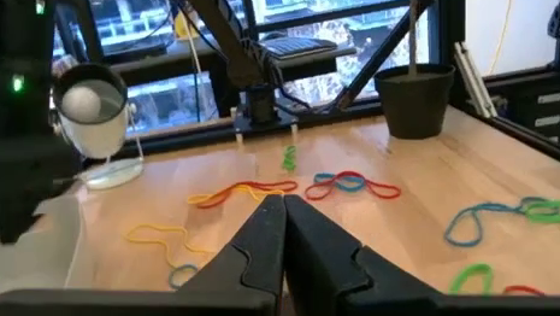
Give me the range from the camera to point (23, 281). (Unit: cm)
41.3 cm
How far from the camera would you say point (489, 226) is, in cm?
40.2 cm
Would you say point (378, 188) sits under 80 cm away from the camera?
yes
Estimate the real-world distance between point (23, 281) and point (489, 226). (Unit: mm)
496 mm
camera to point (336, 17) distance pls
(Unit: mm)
3457 mm
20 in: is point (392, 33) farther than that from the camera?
yes
